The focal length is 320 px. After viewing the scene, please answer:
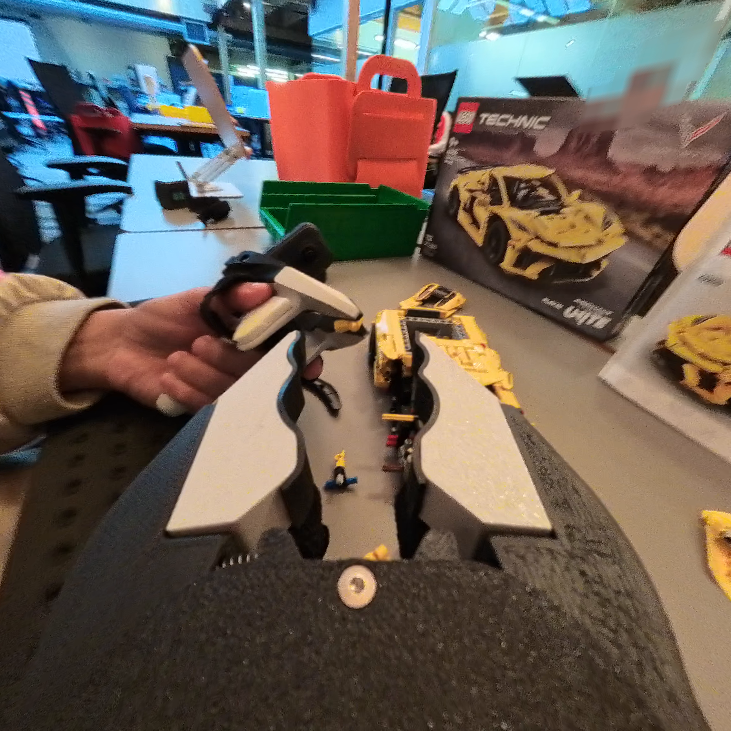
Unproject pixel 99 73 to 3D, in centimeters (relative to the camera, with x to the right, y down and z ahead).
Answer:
(-362.5, -400.3, 432.3)

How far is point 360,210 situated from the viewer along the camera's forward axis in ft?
1.83

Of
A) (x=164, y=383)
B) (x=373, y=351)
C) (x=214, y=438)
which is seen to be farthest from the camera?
(x=373, y=351)

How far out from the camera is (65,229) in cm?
82.3

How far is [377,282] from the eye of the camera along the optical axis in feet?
1.80

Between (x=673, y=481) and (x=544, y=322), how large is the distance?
0.27 meters

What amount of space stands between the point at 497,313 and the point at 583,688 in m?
0.51

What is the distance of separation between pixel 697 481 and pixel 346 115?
0.82m

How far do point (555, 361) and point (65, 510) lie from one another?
0.48 meters

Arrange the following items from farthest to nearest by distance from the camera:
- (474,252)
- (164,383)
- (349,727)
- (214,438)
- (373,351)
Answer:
(474,252)
(373,351)
(164,383)
(214,438)
(349,727)

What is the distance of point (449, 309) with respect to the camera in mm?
473

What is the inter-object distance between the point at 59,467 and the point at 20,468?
8.5cm

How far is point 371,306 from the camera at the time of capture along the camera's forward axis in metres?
0.47

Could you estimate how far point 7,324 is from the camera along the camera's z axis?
22.7 centimetres

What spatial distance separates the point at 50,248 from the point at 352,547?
1481 mm

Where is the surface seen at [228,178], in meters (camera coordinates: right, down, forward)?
(-0.494, -0.678, 1.145)

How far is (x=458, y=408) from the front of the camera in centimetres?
9.1

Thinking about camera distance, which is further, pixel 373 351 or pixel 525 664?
pixel 373 351

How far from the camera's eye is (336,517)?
216 mm

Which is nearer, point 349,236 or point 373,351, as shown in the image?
point 373,351

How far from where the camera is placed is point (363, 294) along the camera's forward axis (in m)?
0.50

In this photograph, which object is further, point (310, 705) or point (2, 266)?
point (2, 266)

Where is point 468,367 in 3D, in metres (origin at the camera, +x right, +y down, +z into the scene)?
(0.082, 0.001, 0.252)
